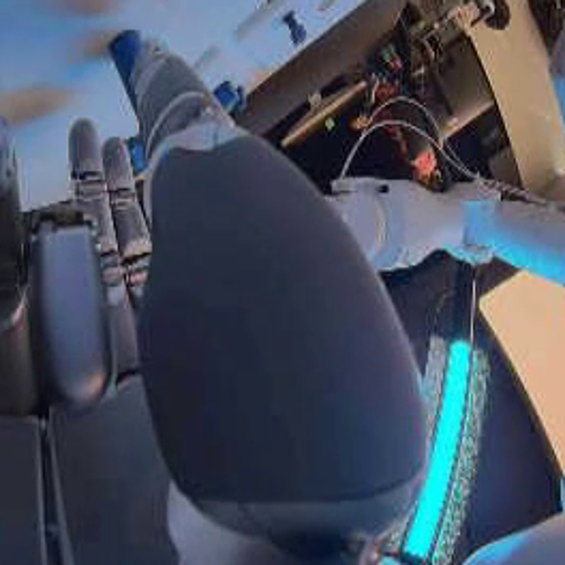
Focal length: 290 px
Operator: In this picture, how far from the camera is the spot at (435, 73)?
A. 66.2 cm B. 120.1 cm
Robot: B.
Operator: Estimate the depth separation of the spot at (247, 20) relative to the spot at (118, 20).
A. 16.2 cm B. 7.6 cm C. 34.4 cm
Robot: B.
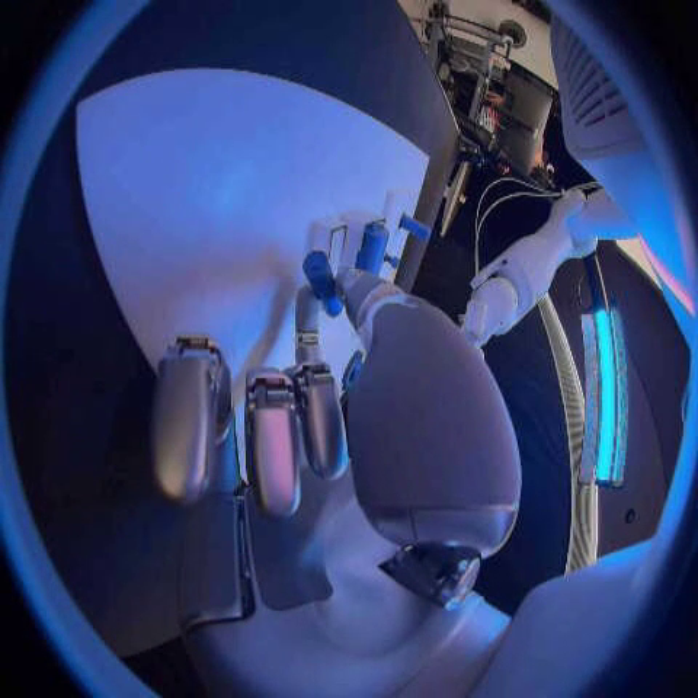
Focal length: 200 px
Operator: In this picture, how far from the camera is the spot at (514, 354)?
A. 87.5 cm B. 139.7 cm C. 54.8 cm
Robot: B.
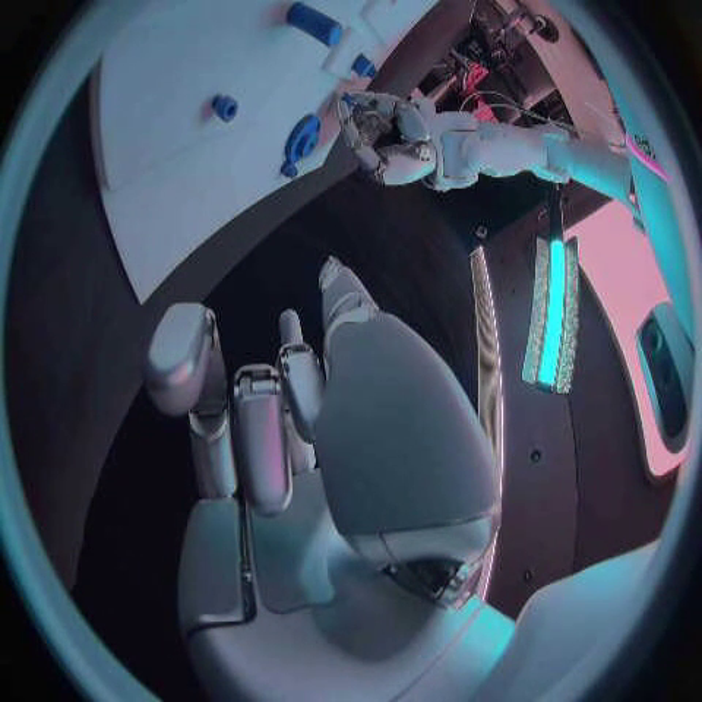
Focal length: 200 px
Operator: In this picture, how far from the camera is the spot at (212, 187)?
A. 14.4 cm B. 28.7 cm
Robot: A.
